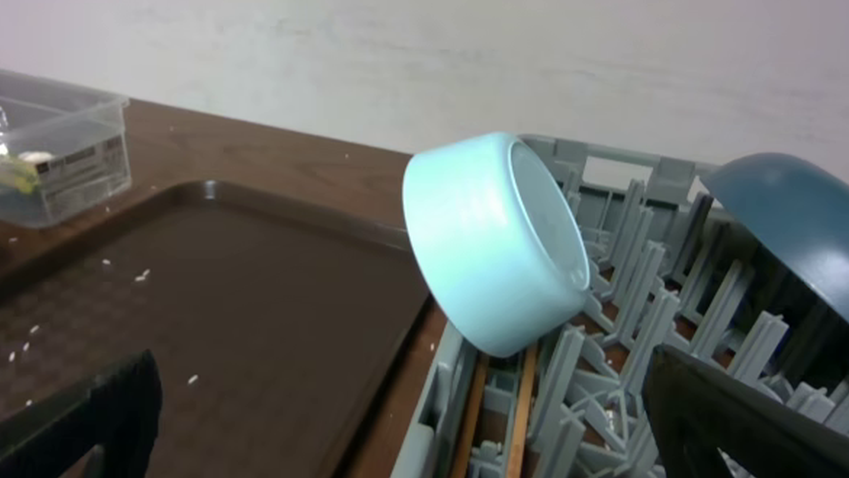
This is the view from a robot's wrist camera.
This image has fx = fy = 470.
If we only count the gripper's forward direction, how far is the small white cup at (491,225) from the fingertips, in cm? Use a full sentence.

The forward distance from the fingertips along the gripper's pointing direction to the small white cup at (491,225) is 11.0 cm.

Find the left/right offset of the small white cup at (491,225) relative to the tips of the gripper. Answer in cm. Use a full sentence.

With respect to the gripper tips, the lateral displacement of the small white cup at (491,225) is 3.6 cm right.

